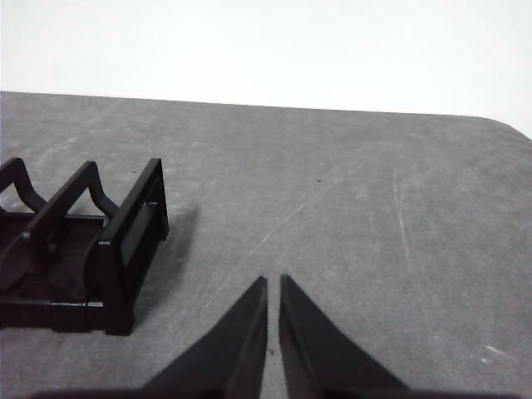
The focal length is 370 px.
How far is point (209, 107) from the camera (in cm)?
68.8
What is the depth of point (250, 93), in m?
0.703
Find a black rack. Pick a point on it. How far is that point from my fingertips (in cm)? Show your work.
Where the fingertips would meet: at (275, 288), depth ≈ 12.3 cm
Black rack: at (65, 293), depth ≈ 24.5 cm
Ahead = object depth - fingertip depth = 24.5 - 12.3 = 12.2 cm
Right of the fingertips ≈ -13.6 cm
Down from the fingertips ≈ 3.2 cm
Straight-line distance = √(ahead² + right² + down²) = √(12.2² + (-13.6)² + 3.2²) = 18.5 cm
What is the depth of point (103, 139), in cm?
53.5
